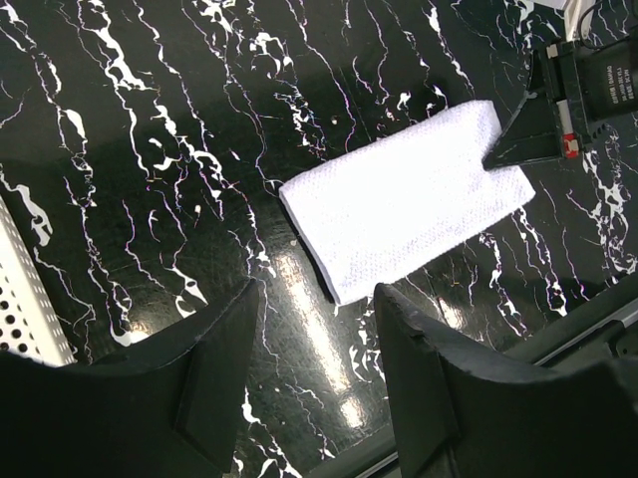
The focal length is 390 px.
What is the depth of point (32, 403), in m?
0.04
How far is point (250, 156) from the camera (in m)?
0.36
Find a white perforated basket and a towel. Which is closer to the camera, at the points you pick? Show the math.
White perforated basket: pixel (32, 334), depth ≈ 23.1 cm
Towel: pixel (389, 206), depth ≈ 37.6 cm
Comparison: 23.1 < 37.6
Closer to the camera: white perforated basket
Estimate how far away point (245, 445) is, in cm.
33.7
